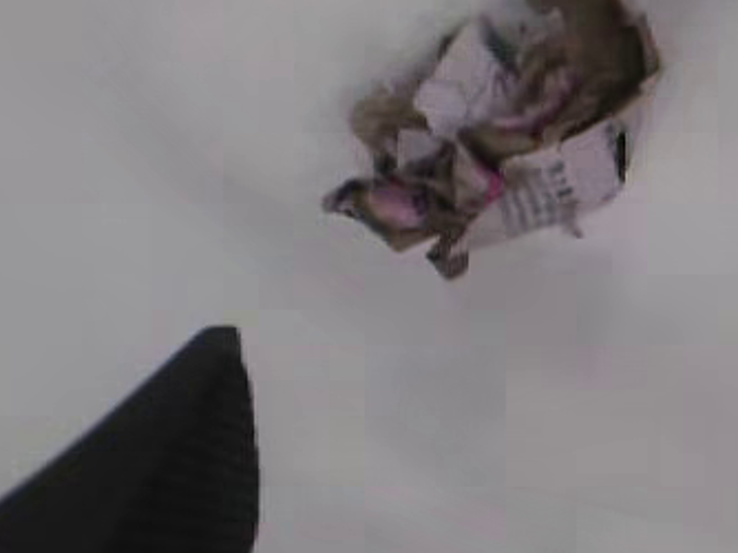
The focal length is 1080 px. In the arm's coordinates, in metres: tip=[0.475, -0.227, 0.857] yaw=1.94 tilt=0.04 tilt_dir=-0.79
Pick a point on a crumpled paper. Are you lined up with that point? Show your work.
Crumpled paper: pixel (502, 131)
Spot straight below the gripper: (505, 178)
Gap right in the image ≈ 0.000 m
Gap up in the image ≈ 0.008 m
Image right, in the arm's axes = (cos(yaw), sin(yaw)) = (cos(1.94), sin(1.94)) = (-0.361, 0.933)
Image up, in the arm's axes = (-sin(yaw), cos(yaw)) = (-0.933, -0.361)
Move = gap right × image right + gap up × image up = 0.000 × (-0.361, 0.933) + 0.008 × (-0.933, -0.361) = (-0.007, -0.003) m
New position = tip + move = (0.475, -0.227) + (-0.007, -0.003) = (0.468, -0.230) m
Length of the move = √((-0.007)² + (-0.003)²) = 0.008 m
Lined up (within 0.02 m)? 0.008 < 0.02, so yes
